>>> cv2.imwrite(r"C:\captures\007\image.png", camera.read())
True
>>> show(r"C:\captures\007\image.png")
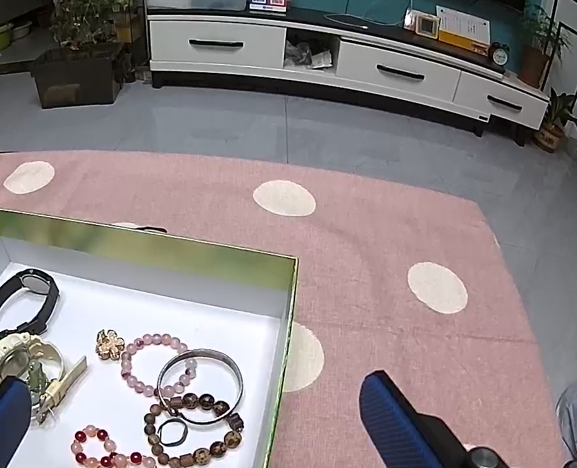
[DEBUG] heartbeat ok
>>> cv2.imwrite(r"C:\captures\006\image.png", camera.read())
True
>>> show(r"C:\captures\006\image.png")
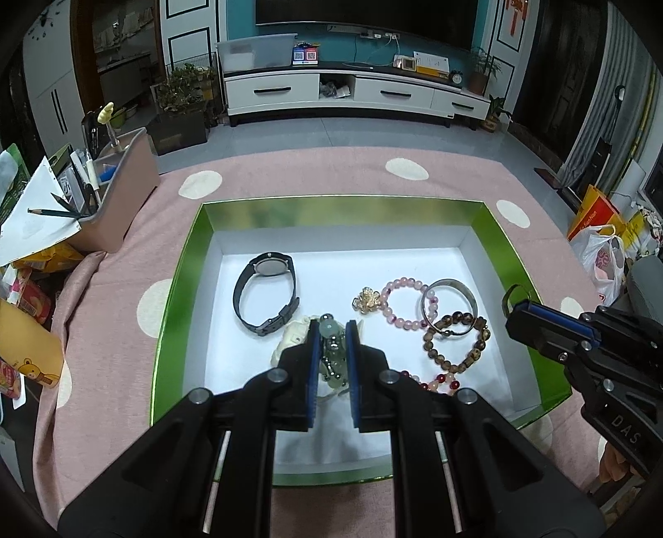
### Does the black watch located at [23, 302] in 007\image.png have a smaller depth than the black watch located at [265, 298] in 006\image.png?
No

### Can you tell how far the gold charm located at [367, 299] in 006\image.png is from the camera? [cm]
21.9 centimeters

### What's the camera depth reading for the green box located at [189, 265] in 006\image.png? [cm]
17.3 centimeters

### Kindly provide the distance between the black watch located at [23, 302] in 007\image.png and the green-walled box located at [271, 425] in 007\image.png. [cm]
25.2 centimeters

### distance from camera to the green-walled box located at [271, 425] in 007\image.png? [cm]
19.3 centimeters

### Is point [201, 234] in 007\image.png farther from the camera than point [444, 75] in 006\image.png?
No

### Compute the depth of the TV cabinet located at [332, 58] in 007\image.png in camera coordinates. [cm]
171.5 centimeters

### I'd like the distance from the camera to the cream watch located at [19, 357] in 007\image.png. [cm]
23.2 centimeters

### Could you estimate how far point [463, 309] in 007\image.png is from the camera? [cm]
37.9 centimeters

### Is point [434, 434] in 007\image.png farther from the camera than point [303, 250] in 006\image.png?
No

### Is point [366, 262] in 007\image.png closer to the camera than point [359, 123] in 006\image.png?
Yes

